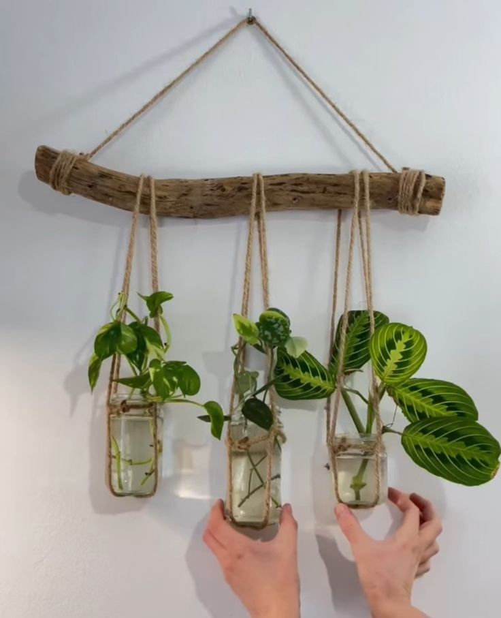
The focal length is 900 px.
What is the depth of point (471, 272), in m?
1.04
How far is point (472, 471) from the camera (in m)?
0.91
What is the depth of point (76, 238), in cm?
108.0
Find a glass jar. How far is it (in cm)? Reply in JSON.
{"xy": [253, 475], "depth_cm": 96.0}
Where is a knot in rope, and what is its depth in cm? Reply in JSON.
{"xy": [410, 191], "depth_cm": 98.5}
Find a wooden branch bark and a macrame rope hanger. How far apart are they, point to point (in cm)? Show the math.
Wooden branch bark: pixel (232, 190), depth ~ 102.1 cm
Macrame rope hanger: pixel (405, 177), depth ~ 98.8 cm
Gap in the image plane ~ 19.1 cm
Depth gap = 102.1 - 98.8 = 3.3 cm
Total distance = sqrt(gap in the image plane**2 + depth gap**2) = sqrt(19.1**2 + 3.3**2) = 19.4 cm
